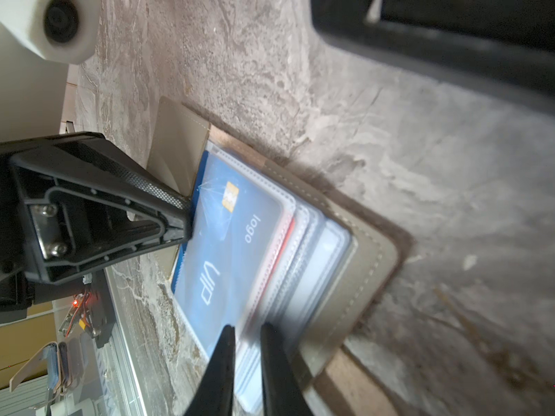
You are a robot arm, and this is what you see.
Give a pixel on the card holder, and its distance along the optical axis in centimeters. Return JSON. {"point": [365, 277], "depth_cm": 7.6}
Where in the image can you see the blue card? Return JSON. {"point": [237, 248]}
